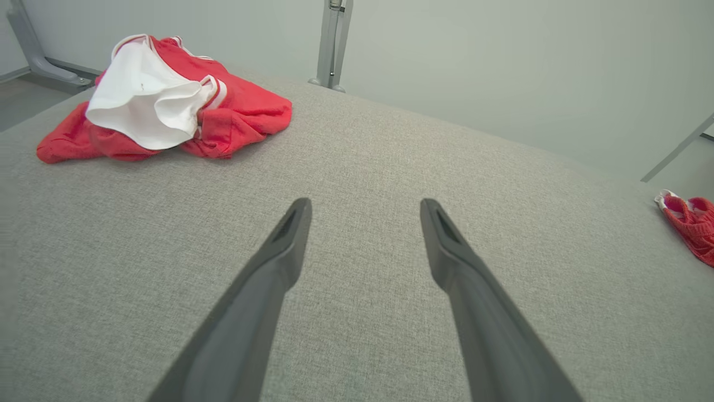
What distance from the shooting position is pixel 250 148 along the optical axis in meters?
0.280

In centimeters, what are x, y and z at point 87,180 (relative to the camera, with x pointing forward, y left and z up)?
(22.5, 23.1, 1.2)

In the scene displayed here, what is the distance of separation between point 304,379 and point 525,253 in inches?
8.55

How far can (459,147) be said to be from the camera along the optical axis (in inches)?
14.68

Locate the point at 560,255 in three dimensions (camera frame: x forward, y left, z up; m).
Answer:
(0.260, -0.199, -0.059)

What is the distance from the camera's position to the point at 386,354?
0.183 m

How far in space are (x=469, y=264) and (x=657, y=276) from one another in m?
0.356

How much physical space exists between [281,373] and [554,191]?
365 mm

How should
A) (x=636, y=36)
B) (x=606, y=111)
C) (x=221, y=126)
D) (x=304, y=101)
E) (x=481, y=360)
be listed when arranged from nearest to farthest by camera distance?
(x=481, y=360) < (x=221, y=126) < (x=304, y=101) < (x=636, y=36) < (x=606, y=111)

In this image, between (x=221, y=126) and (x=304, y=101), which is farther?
(x=304, y=101)

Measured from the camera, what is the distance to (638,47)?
558 millimetres

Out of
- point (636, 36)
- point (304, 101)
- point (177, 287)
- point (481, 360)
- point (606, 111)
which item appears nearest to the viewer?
point (481, 360)

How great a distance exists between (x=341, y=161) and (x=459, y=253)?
0.226 metres

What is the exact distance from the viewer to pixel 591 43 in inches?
22.61

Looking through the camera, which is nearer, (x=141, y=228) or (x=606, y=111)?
(x=141, y=228)

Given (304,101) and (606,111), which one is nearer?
(304,101)

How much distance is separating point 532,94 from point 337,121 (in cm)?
57.8

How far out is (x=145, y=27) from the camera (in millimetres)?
704

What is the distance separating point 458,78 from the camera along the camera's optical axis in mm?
675

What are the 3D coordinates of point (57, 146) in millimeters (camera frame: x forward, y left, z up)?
(225, 260, 42)

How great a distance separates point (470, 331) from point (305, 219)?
6.0 centimetres

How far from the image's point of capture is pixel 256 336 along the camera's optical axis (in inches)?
2.47

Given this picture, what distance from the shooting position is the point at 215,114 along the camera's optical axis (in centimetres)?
23.7
